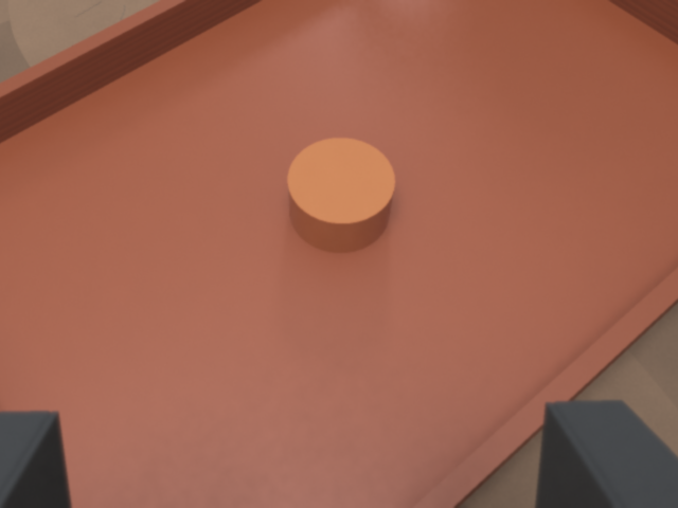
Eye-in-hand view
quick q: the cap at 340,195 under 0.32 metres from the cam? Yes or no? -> Yes.
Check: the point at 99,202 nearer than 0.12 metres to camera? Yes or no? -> No.
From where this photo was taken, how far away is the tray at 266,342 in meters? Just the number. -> 0.211
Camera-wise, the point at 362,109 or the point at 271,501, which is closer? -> point at 271,501
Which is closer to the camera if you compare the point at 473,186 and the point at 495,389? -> point at 495,389
